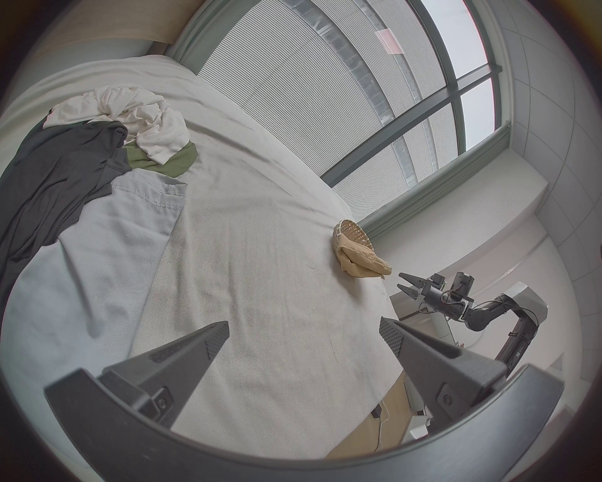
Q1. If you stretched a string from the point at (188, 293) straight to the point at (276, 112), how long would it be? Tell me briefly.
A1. I get 124.7 centimeters.

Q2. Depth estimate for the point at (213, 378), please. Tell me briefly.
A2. 15.0 centimeters, roughly.

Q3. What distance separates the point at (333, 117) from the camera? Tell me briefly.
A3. About 104.9 centimeters from the camera.

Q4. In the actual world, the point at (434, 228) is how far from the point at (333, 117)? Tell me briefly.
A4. ~166.5 centimeters

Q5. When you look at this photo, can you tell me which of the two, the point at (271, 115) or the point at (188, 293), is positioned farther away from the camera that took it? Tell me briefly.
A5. That's the point at (271, 115).

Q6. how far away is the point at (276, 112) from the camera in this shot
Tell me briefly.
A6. The camera is 95.5 centimeters from the point at (276, 112).

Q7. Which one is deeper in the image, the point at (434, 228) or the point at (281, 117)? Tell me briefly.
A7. It's the point at (434, 228).

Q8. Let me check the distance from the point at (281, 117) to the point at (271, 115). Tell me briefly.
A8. Just about 6.9 centimeters.

